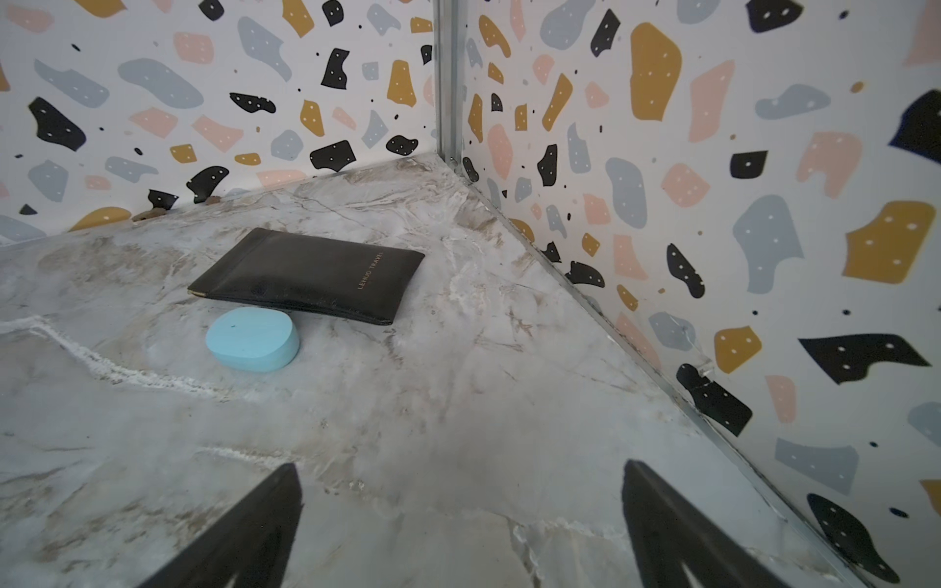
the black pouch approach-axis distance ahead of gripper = 19 cm
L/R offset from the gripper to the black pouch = 15 cm left
